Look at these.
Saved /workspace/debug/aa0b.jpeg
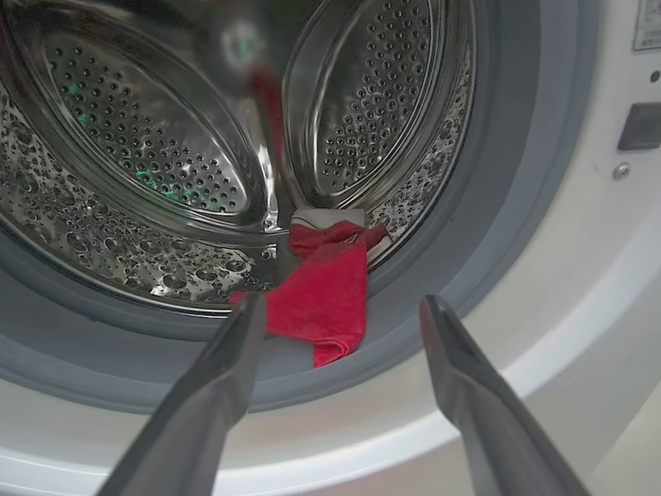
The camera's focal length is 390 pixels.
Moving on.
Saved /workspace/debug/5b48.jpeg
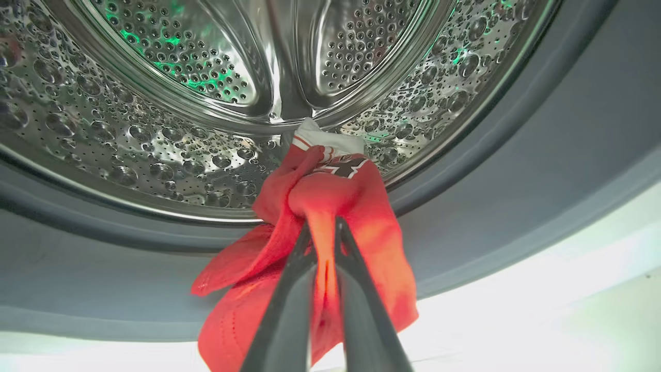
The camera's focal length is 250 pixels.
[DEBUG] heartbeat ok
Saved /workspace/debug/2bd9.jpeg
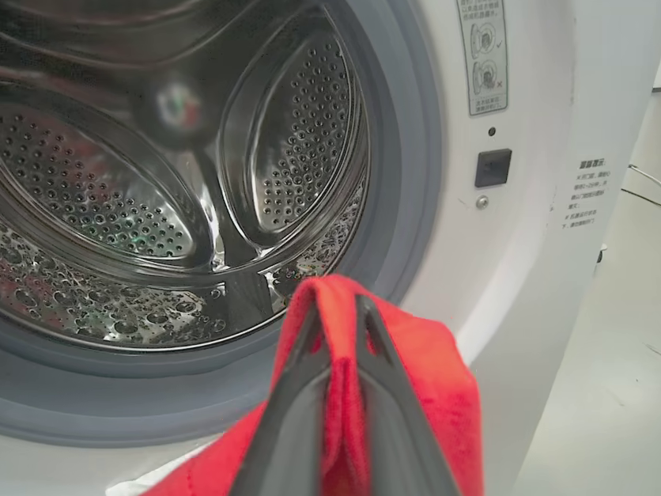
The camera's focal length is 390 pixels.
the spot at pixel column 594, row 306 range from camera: 0.830 m
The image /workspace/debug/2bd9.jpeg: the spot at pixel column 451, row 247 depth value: 0.238 m
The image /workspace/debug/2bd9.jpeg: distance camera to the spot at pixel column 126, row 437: 0.249 m
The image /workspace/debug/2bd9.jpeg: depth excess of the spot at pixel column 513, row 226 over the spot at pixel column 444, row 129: 0.030 m
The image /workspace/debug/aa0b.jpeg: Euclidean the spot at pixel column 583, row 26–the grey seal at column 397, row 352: 0.175 m
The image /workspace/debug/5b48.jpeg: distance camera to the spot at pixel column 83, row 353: 0.154 m
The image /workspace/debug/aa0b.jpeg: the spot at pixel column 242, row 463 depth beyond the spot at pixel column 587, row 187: 0.077 m
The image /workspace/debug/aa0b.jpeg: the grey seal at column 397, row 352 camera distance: 0.225 m
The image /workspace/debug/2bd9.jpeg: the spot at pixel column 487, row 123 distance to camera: 0.204 m
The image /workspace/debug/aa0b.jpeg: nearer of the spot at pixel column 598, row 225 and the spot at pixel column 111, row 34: the spot at pixel column 598, row 225
